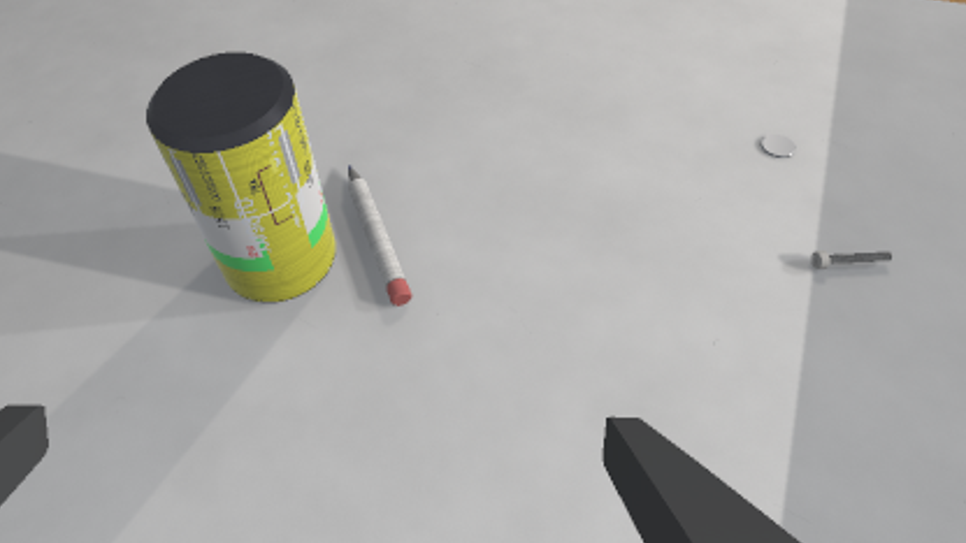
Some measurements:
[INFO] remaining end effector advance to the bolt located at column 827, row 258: 22.0 cm.
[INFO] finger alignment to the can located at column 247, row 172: 5.1 cm to the left; 2.1 cm up.
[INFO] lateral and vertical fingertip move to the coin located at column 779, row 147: 24.7 cm to the right; 1.8 cm up.
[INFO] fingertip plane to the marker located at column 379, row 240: 25.3 cm.
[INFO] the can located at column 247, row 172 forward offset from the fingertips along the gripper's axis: 17.7 cm.
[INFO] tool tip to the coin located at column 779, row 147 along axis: 29.4 cm.
